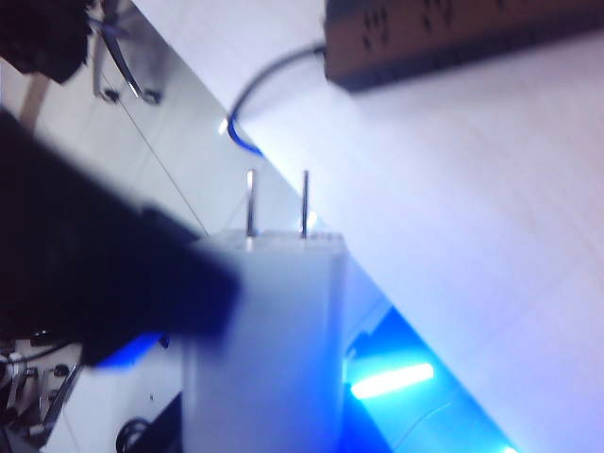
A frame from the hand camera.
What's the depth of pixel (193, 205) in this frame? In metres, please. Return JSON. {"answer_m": 1.737}
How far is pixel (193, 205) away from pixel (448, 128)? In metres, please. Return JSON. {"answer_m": 1.555}
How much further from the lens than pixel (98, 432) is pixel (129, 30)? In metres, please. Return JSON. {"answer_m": 1.548}
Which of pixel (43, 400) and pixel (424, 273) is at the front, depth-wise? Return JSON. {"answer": "pixel (424, 273)"}
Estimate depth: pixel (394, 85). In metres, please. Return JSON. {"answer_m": 0.308}
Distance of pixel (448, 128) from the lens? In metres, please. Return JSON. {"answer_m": 0.283}
